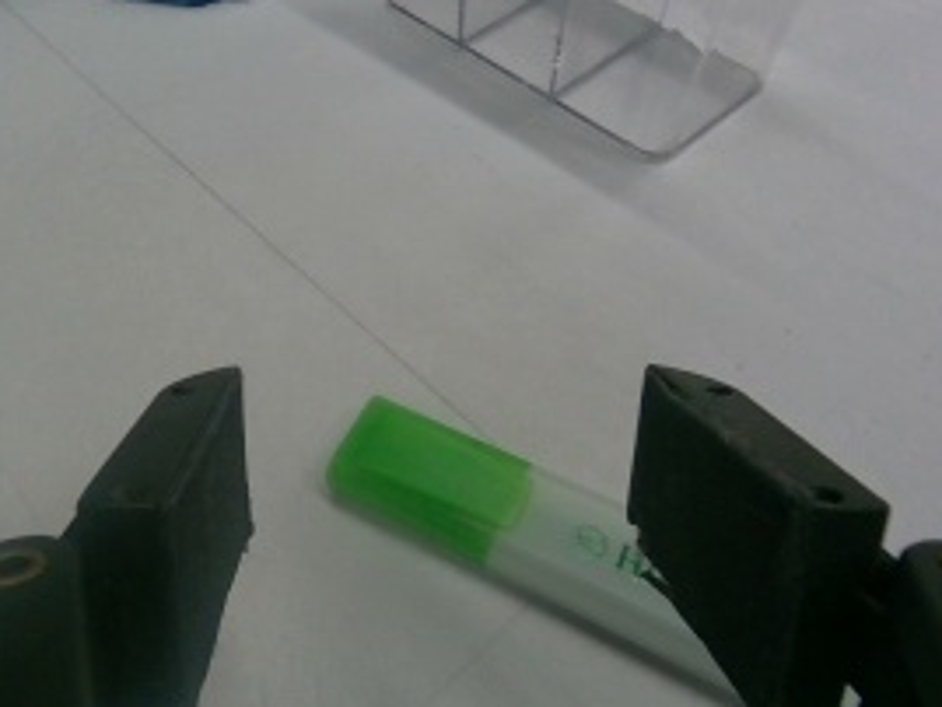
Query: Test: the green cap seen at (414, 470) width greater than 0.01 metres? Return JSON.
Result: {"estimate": true}
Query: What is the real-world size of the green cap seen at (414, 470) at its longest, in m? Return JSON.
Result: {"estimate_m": 0.041}
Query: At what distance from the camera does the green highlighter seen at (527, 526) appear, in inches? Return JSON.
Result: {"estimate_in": 6.1}
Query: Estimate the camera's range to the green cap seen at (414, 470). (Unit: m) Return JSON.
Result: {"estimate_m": 0.163}
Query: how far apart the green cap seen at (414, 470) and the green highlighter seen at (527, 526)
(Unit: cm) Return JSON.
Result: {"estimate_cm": 2.6}
